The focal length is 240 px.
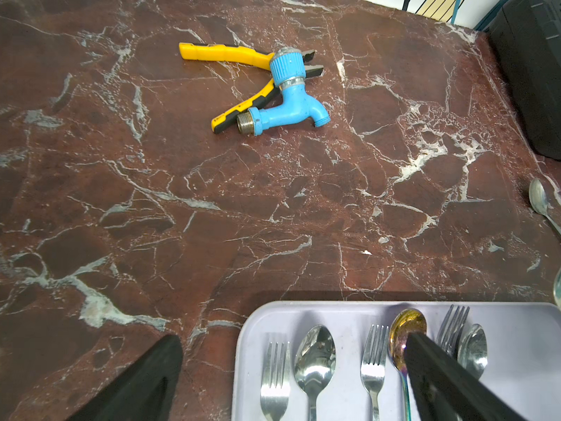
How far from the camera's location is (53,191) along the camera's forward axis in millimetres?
222

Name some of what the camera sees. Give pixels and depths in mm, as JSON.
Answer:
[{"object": "loose spoon", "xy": [540, 200], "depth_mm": 308}]

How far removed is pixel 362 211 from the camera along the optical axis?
0.27m

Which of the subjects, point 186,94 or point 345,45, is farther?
point 345,45

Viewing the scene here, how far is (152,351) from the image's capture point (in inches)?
3.30

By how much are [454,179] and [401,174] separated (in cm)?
8.4

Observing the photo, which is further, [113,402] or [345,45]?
[345,45]

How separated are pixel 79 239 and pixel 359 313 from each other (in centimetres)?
26.1

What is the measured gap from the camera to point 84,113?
0.25m

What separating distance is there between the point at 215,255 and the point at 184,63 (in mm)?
222

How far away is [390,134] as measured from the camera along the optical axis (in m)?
0.31

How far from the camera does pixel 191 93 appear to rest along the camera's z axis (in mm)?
279

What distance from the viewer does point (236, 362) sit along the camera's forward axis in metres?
0.20

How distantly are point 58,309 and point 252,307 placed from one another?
151 millimetres

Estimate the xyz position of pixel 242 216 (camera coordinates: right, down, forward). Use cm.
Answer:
(-3.8, 0.6, 24.3)

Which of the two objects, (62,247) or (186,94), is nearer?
(62,247)

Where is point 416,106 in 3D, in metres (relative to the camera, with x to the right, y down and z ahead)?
(0.203, -0.144, 0.339)

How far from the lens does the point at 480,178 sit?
31.8 centimetres
